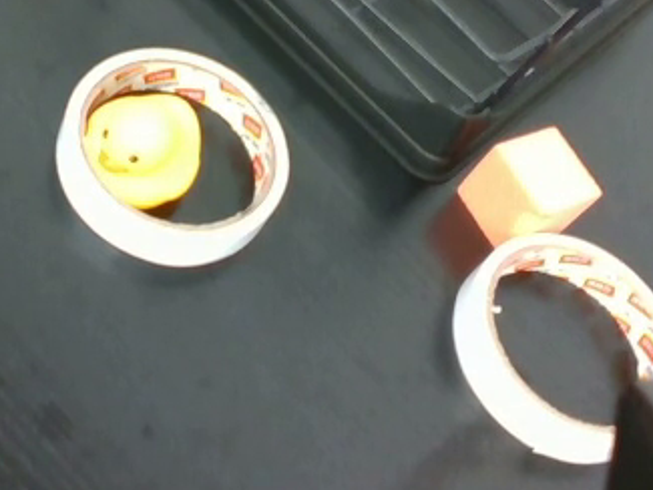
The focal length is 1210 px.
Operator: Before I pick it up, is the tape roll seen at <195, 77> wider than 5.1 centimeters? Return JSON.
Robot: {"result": true}
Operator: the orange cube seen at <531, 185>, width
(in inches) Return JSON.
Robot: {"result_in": 2.0}
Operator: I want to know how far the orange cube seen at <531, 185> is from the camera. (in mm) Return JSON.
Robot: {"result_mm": 510}
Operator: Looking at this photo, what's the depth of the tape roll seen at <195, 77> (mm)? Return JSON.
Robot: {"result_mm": 510}
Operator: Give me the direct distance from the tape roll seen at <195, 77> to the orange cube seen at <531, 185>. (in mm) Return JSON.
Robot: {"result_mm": 147}
